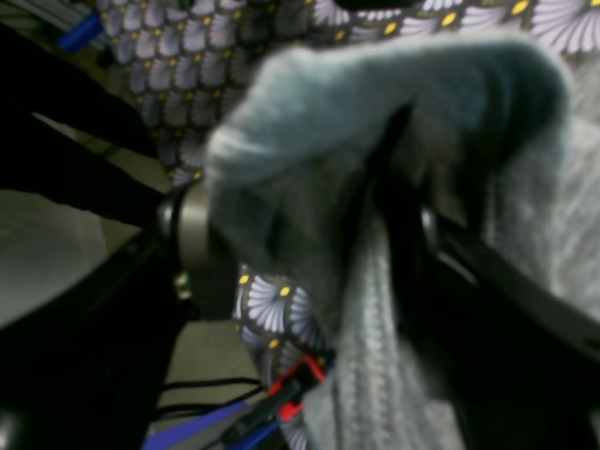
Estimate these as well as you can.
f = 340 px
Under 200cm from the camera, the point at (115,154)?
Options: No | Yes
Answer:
Yes
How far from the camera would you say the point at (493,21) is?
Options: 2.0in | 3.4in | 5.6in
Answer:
5.6in
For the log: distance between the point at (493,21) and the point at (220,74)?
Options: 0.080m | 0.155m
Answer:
0.155m
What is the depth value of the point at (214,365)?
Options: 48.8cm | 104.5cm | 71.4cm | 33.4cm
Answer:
104.5cm
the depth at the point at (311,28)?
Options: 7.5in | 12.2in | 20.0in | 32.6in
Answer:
7.5in
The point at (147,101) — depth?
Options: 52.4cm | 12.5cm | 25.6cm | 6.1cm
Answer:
25.6cm
